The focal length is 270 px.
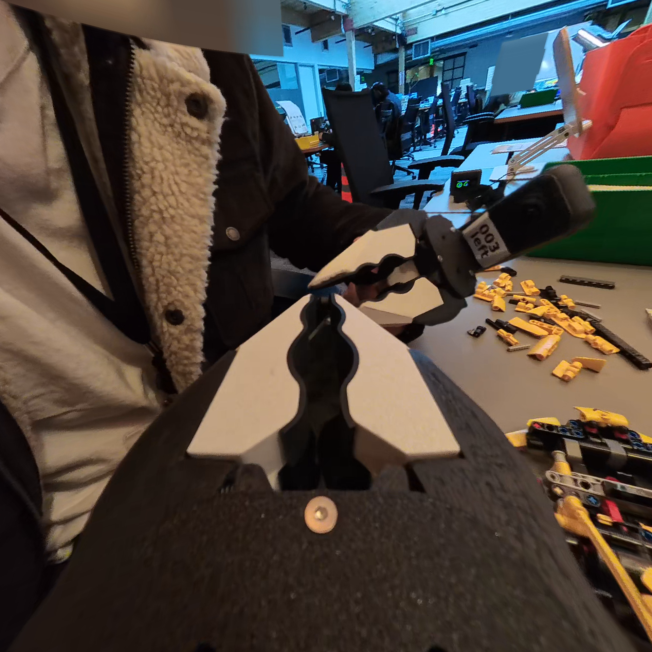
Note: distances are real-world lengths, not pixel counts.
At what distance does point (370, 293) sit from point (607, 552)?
0.194 metres

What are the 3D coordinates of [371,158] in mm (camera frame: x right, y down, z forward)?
(197, -725, 1180)

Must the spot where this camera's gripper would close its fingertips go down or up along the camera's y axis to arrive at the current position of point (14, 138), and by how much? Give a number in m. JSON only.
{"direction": "up", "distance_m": 0.098}

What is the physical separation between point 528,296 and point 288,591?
0.417m

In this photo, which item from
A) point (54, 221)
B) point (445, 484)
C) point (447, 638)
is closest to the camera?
point (447, 638)

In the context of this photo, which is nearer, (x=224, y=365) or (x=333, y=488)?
(x=224, y=365)

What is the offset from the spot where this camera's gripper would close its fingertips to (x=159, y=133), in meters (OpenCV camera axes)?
(-0.112, -0.115, 0.033)

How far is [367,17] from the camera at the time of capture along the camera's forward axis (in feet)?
16.287

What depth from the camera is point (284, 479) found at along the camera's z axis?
7.86 inches

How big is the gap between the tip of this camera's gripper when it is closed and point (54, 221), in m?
0.204

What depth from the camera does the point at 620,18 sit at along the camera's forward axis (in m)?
4.104

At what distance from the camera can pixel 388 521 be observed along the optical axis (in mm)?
49

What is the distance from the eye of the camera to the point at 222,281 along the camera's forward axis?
0.285 metres

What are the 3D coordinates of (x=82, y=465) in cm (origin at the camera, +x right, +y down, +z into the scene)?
(-21.8, 12.5, 24.5)

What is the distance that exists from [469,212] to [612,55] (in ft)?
1.590

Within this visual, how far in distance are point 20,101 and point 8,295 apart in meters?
0.118

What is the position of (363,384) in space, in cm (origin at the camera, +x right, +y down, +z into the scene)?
(1.1, 1.8, 8.2)

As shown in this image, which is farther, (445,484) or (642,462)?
(642,462)

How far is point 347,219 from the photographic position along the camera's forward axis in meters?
0.358

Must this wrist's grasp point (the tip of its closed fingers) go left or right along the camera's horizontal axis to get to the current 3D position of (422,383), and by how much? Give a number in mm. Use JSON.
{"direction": "right", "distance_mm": 30}

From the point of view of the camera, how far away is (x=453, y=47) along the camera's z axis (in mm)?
4871

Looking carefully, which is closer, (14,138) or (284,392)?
(284,392)

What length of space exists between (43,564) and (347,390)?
0.285m

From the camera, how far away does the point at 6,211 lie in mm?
173

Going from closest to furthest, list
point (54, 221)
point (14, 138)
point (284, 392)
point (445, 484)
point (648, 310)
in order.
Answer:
1. point (445, 484)
2. point (284, 392)
3. point (14, 138)
4. point (54, 221)
5. point (648, 310)

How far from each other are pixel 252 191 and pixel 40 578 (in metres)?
0.358

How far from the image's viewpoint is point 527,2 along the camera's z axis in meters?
4.222
